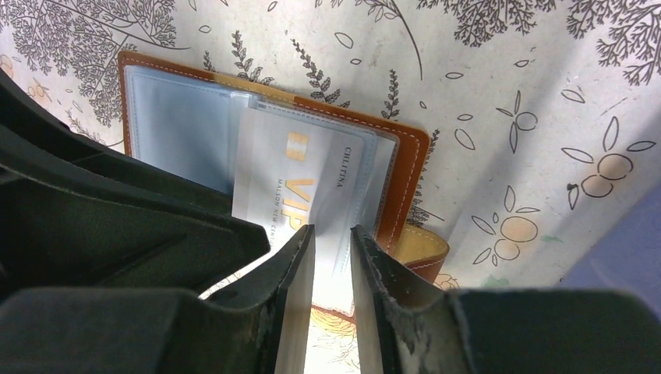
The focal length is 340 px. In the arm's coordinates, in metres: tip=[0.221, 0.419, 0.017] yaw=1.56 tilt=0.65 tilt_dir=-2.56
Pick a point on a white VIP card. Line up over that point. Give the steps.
White VIP card: at (297, 157)
Spot straight below the gripper: (333, 230)
Offset right in the picture ~ -0.015 m
Offset up in the picture ~ 0.033 m
Picture right, in the arm's axes = (cos(yaw), sin(yaw)) = (cos(1.56), sin(1.56)) = (0.011, 1.000)
Picture up, in the arm's axes = (-sin(yaw), cos(yaw)) = (-1.000, 0.011)
Move = offset right * picture right + offset up * picture up = -0.015 * (0.011, 1.000) + 0.033 * (-1.000, 0.011) = (-0.033, -0.015) m
Target = tip + move = (0.221, 0.419) + (-0.033, -0.015) = (0.188, 0.404) m
Length of the move = sqrt((-0.033)**2 + (-0.015)**2) = 0.036 m
Lined up before the move (within 0.02 m)? 0.036 >= 0.02, so no
